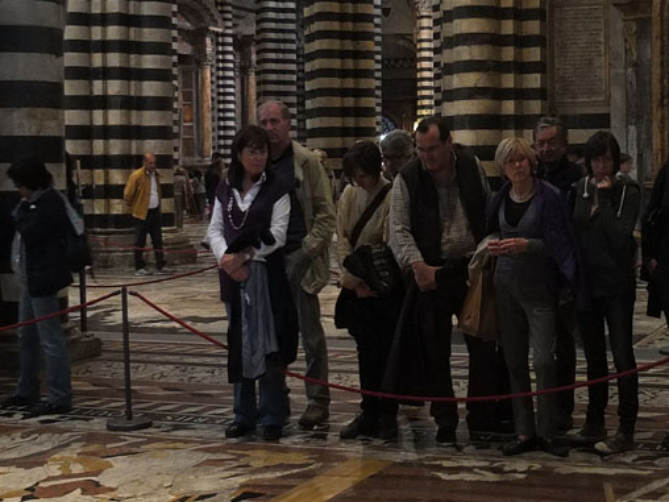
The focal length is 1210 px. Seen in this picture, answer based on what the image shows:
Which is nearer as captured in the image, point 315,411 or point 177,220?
point 315,411

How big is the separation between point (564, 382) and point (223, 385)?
9.23 ft

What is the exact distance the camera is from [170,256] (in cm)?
1872

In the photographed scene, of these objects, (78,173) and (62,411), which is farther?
(78,173)

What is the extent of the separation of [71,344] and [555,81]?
8792mm

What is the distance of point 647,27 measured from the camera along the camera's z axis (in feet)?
50.9

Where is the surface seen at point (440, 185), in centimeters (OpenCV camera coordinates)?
(59, -37, 672)

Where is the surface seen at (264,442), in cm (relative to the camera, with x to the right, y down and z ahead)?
(-37, 104, 676)

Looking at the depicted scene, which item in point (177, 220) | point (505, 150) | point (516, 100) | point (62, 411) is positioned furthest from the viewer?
point (177, 220)

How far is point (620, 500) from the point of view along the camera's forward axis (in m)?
5.28

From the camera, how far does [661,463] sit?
592 centimetres

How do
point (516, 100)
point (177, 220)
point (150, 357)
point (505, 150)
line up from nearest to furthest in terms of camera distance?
point (505, 150) → point (150, 357) → point (516, 100) → point (177, 220)

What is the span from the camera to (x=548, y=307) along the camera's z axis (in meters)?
6.25

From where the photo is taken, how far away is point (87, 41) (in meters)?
18.4

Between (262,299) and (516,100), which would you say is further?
(516,100)

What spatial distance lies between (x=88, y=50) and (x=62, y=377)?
37.1 feet

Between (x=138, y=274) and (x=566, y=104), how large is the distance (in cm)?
621

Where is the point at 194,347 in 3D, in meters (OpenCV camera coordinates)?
(-1.14, 0.79, 10.30)

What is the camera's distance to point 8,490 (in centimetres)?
590

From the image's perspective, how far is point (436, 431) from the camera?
22.6 ft

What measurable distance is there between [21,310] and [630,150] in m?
9.94

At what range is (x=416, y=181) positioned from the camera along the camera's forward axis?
662 cm

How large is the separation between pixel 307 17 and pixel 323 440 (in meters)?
16.2
